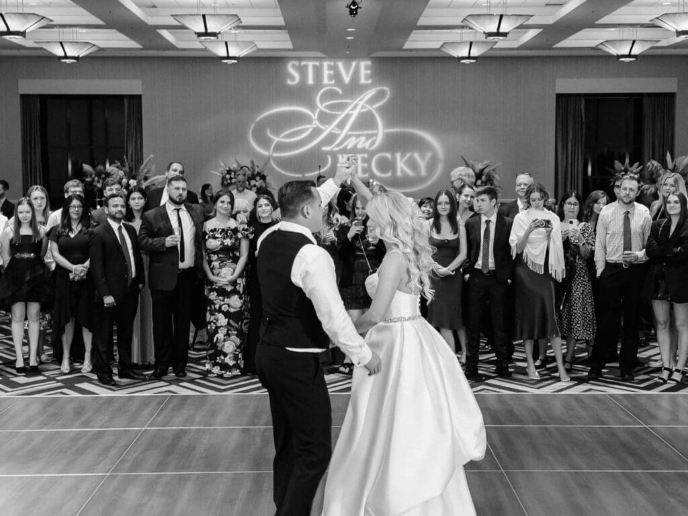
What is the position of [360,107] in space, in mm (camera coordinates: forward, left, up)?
(14211, -310, 2826)

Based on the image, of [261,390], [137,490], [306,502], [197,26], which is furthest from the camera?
[197,26]

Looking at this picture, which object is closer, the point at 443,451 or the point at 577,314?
the point at 443,451

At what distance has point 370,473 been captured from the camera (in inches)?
122

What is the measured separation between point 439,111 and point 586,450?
420 inches

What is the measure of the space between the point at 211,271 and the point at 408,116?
871 cm

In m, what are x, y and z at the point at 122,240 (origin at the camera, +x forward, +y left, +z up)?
(6.17, 1.81, 0.15)

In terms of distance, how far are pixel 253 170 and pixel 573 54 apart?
709 centimetres

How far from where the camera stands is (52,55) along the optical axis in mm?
13812

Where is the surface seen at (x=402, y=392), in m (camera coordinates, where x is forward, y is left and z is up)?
(3.14, -0.24, -0.56)

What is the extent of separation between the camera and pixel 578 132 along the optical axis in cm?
1433

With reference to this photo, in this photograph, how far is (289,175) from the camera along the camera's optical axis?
1408 cm

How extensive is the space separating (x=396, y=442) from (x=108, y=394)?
3368 mm

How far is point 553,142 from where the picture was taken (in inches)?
563

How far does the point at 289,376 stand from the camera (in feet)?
9.68

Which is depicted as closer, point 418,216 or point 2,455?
point 418,216

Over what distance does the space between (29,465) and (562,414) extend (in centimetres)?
329

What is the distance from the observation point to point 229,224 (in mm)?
6262

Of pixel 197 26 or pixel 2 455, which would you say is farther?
pixel 197 26

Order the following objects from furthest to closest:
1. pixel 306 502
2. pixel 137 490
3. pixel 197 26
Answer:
pixel 197 26, pixel 137 490, pixel 306 502

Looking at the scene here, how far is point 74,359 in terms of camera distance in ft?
22.9

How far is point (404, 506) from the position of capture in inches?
119

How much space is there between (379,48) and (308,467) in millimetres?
11288
